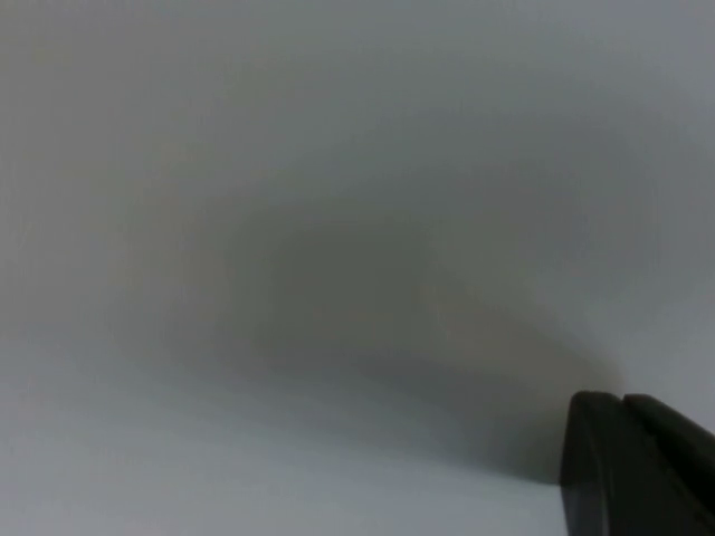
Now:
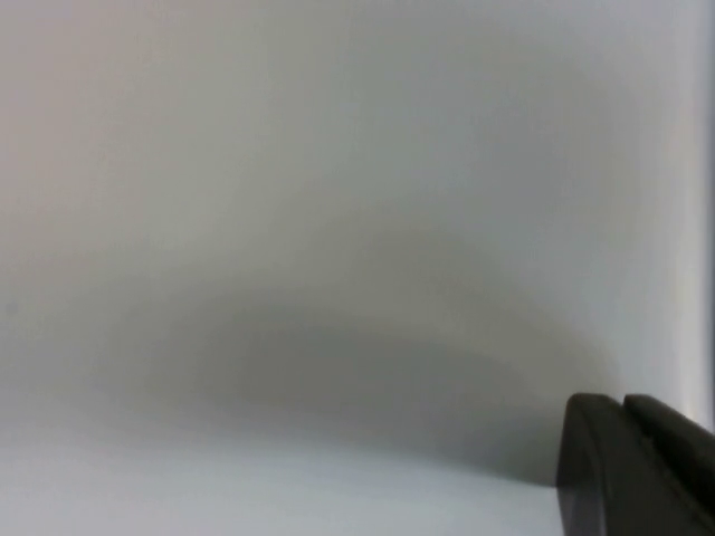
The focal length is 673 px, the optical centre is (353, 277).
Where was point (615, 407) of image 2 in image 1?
on the gripper
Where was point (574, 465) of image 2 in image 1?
on the gripper
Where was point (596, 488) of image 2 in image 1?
on the gripper
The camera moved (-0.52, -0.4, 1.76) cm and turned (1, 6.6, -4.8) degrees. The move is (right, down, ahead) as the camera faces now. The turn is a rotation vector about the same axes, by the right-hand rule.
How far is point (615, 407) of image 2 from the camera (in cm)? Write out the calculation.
Match in image 1: it moves with the camera, so can't triangulate
Depth by eye ≈ 10.5 cm
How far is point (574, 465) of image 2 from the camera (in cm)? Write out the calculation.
Match in image 1: it moves with the camera, so can't triangulate
Depth by eye ≈ 10.5 cm
